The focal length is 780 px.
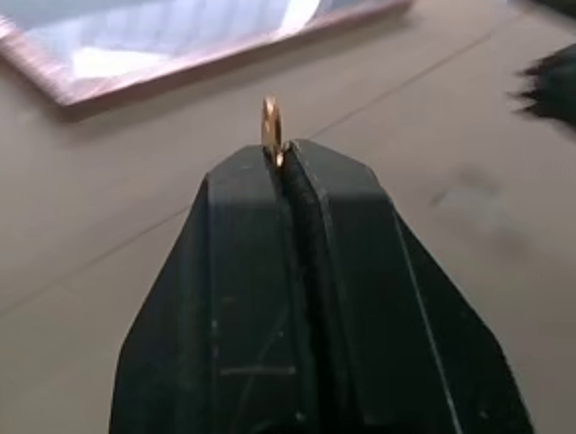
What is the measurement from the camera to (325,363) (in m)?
0.066

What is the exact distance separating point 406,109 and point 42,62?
24.1 centimetres

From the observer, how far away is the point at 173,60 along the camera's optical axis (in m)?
0.480

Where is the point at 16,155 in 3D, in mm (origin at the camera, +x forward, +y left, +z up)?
(392, 139, 31)

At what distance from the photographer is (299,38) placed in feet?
1.839

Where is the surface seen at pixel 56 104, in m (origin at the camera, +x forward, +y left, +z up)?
(0.432, 0.131, 0.063)

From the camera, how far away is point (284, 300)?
0.068 meters

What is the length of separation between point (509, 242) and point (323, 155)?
1.203 feet

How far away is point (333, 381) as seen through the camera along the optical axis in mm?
65

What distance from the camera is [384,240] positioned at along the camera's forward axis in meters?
0.074

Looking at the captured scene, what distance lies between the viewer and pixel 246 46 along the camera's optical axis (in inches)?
20.48

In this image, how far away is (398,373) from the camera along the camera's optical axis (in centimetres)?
6.4

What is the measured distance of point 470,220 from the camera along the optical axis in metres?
0.446

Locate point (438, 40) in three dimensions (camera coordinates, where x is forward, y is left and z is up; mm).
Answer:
(652, -124, 146)

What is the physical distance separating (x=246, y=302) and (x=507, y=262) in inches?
14.83
